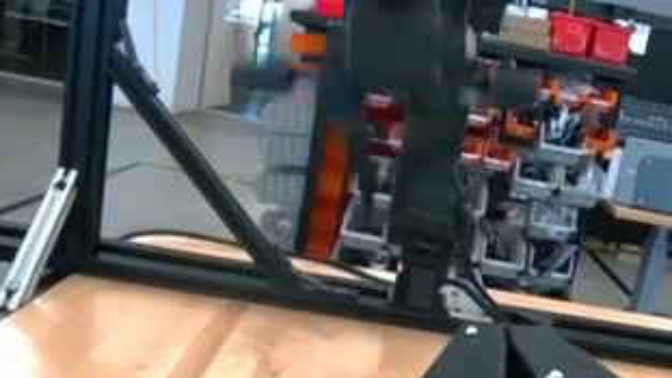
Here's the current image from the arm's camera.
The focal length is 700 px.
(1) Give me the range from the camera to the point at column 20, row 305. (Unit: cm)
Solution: Estimated at 64.9 centimeters.
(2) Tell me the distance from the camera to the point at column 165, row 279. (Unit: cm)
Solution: Estimated at 74.3 centimeters.
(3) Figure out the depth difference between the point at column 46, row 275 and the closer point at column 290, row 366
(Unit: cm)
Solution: That's about 11.7 centimeters.
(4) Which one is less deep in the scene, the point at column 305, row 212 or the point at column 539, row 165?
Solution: The point at column 539, row 165 is in front.
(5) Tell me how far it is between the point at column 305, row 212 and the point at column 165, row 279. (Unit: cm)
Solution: 179.6 centimeters
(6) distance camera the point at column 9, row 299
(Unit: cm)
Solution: Roughly 64.6 centimeters from the viewpoint.
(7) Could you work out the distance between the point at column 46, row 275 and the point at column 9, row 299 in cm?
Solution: Straight line: 7.6 centimeters.
